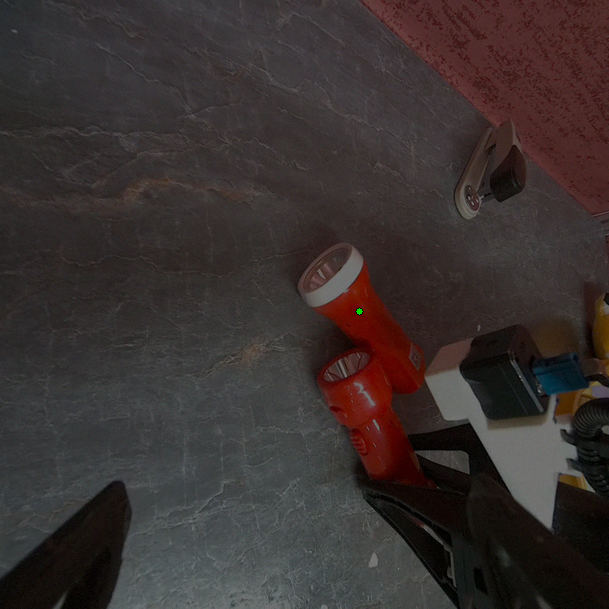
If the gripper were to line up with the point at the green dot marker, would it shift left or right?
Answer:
right
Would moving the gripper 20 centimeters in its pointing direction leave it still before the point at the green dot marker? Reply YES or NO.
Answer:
NO
